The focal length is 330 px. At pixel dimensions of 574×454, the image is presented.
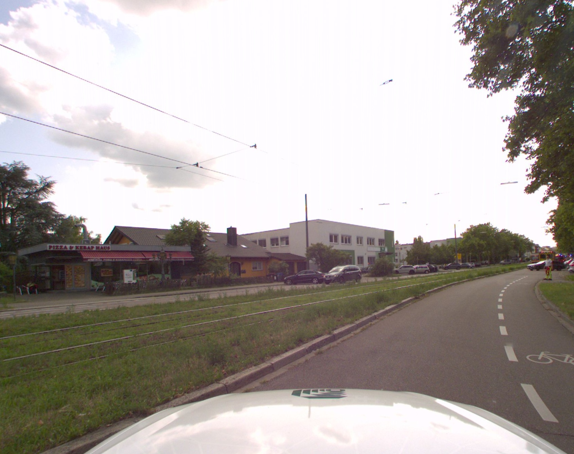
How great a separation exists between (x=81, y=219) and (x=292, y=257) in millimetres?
41420

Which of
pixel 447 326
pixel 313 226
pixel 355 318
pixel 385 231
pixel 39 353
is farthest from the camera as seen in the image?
pixel 385 231

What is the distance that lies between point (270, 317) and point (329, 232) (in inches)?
1832

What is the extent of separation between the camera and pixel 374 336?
6.41m

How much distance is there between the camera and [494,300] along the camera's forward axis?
1137 cm

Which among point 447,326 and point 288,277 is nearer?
point 447,326

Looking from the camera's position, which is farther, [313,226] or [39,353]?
[313,226]

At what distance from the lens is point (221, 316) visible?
10776mm

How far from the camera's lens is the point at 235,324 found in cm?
872

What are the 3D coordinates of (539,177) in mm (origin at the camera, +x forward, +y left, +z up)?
(14615, -11750, 2270)

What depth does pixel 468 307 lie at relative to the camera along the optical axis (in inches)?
389

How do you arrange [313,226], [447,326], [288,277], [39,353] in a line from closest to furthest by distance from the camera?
[39,353], [447,326], [288,277], [313,226]

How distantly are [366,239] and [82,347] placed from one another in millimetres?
61311

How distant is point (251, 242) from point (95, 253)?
2669 cm

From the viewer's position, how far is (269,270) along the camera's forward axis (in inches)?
1622

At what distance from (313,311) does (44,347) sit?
608 cm

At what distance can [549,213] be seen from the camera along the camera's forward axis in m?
46.2

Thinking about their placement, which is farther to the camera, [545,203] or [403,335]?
[545,203]

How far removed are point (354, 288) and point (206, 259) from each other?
63.3ft

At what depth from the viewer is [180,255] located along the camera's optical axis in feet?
109

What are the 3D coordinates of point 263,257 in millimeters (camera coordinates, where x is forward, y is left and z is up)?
(46389, 3100, -4365)

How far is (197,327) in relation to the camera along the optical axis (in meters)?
8.60

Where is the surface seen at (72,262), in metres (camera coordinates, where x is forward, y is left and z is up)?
(29.46, 18.16, -3.13)
